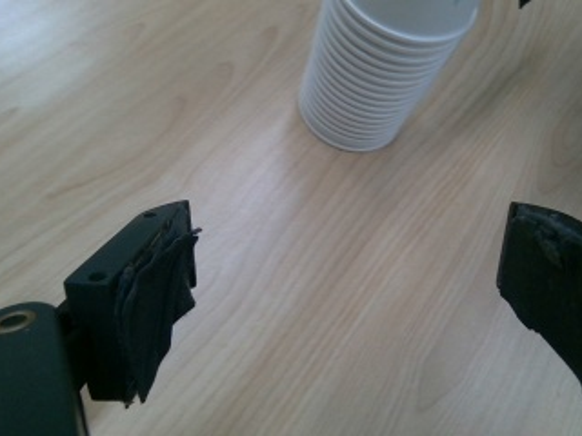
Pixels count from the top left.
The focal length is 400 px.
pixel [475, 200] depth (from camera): 257 millimetres
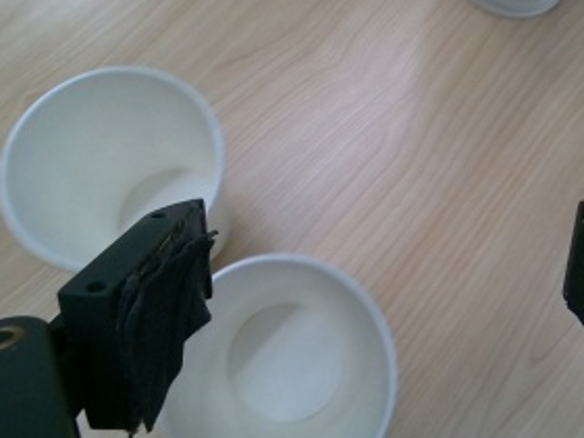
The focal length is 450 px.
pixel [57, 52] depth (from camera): 261 millimetres
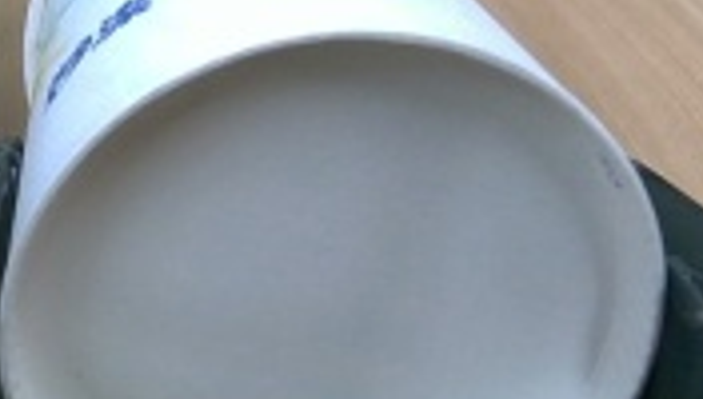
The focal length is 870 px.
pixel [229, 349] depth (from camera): 73 millimetres
